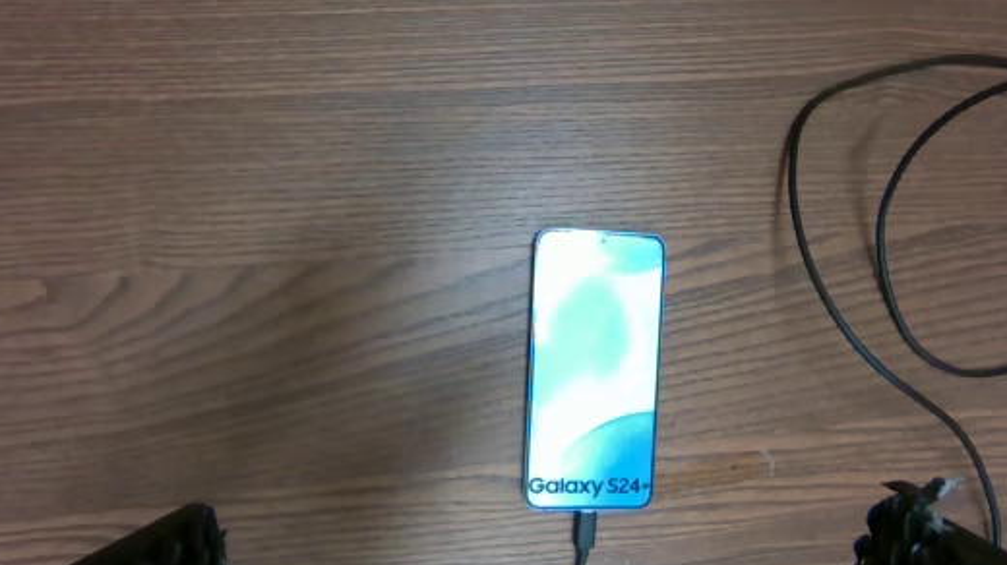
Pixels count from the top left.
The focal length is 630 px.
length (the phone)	15.7cm
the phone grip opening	7.2cm
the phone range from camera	35.3cm
